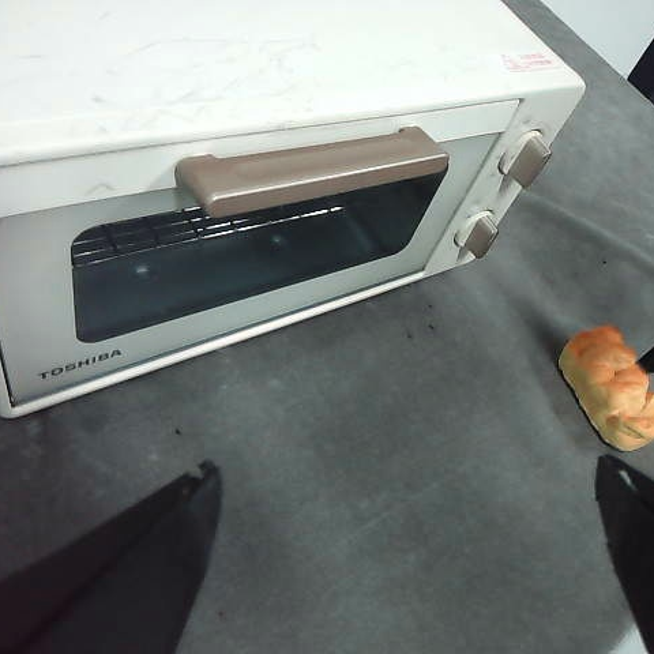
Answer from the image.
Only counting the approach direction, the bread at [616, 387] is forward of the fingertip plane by 0.336 meters.
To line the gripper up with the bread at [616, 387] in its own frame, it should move 0.161 meters to the right and 0.144 meters down.
